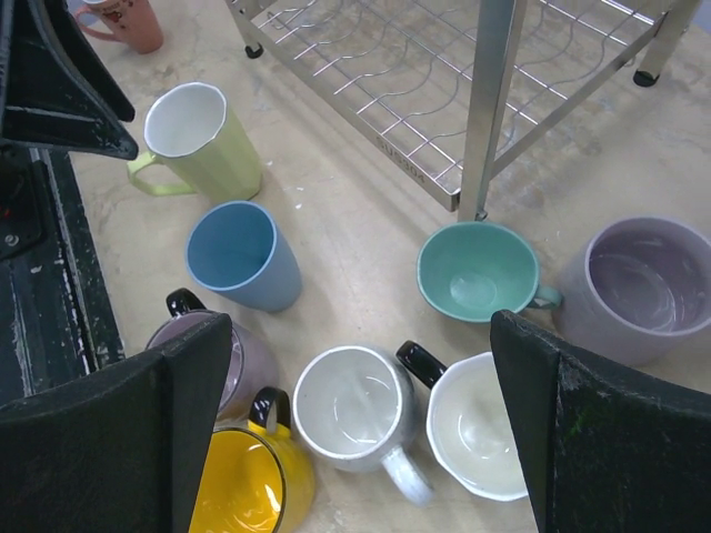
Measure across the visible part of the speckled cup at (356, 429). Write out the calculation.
Physical size ≈ 8.1 cm
Edges: (303, 439), (417, 419)
Apparent size = √((417 - 303)² + (439 - 419)²) = 116 px
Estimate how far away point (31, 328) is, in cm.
47.0
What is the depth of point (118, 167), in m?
0.542
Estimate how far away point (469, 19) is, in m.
0.523
